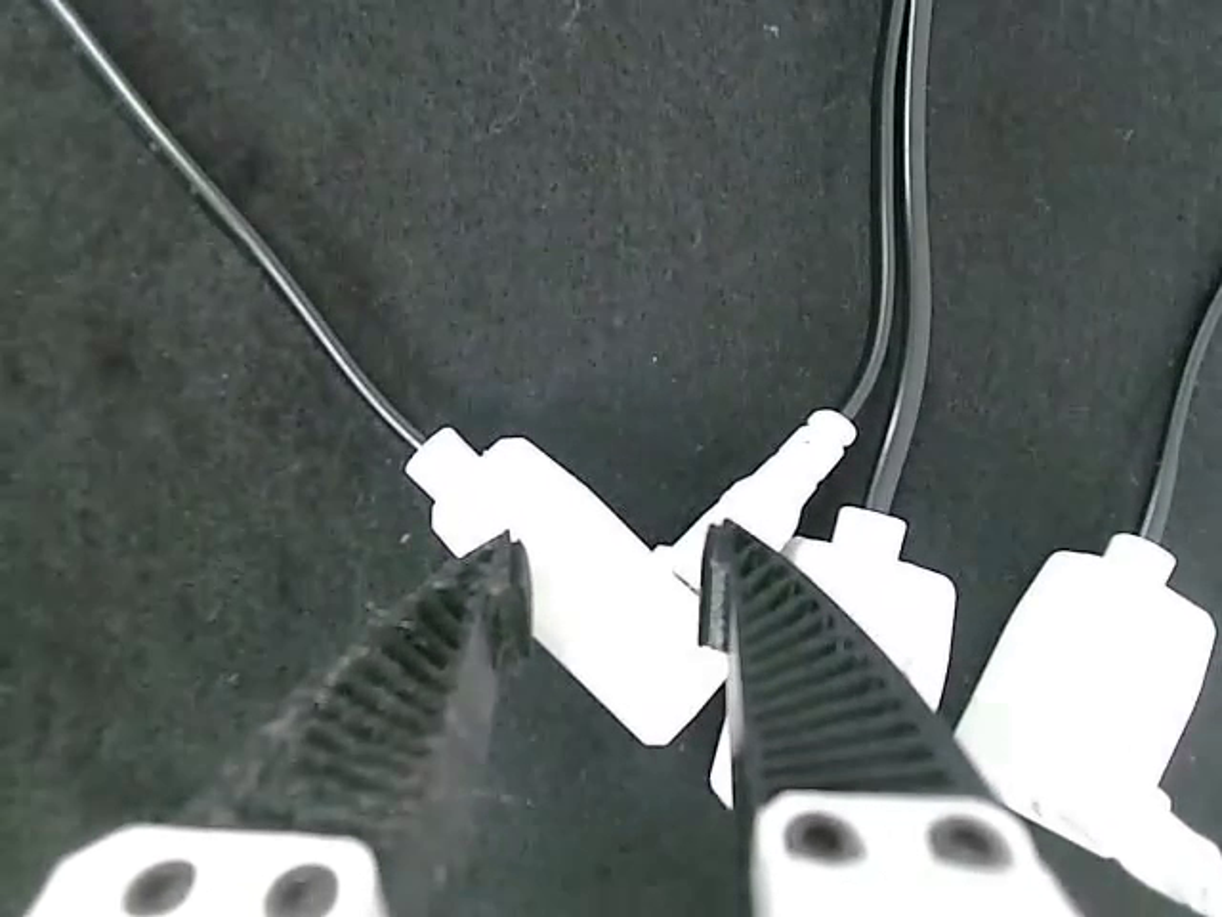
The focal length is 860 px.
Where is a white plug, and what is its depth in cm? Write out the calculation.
Location: (1075, 717)
Edges: (1075, 839), (1202, 610)
Size in the image = sqrt((1202 - 1075)^2 + (839 - 610)^2) = 262 px
Physical size ≈ 4.6 cm
Distance = focal length * physical size / size in the image = 860 * 4.6 / 262 = 15.1 cm
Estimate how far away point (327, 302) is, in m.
0.139
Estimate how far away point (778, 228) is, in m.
0.154
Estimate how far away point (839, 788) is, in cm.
8.4
